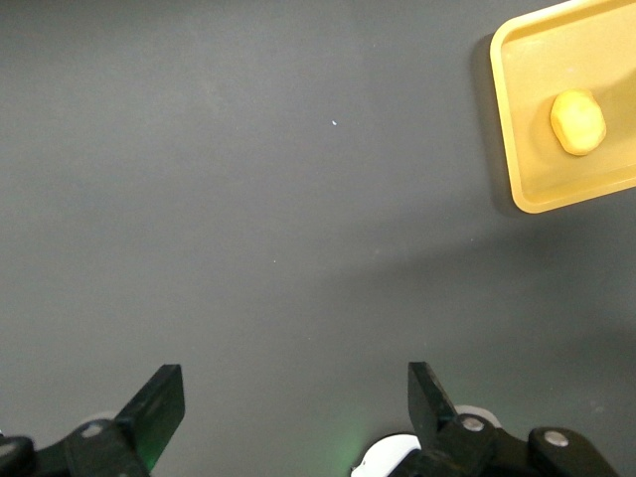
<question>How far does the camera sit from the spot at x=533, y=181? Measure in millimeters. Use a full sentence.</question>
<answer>In camera coordinates, the spot at x=533, y=181 has a depth of 574 mm.</answer>
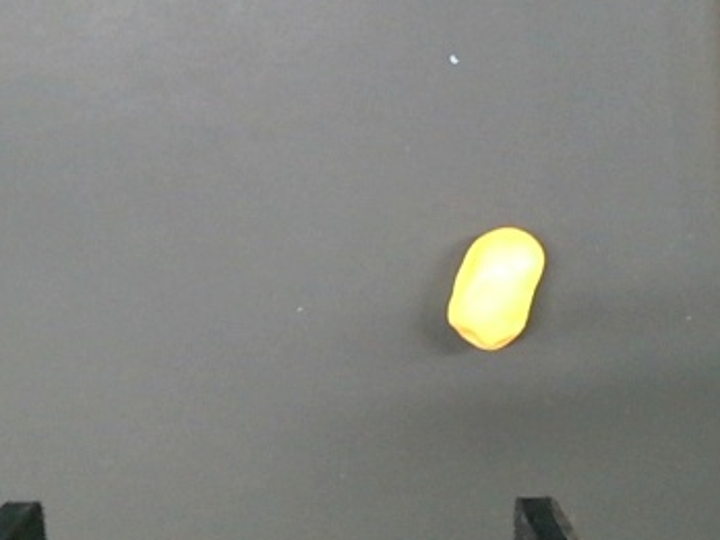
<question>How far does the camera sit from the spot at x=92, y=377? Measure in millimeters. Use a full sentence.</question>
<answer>In camera coordinates, the spot at x=92, y=377 has a depth of 661 mm.</answer>
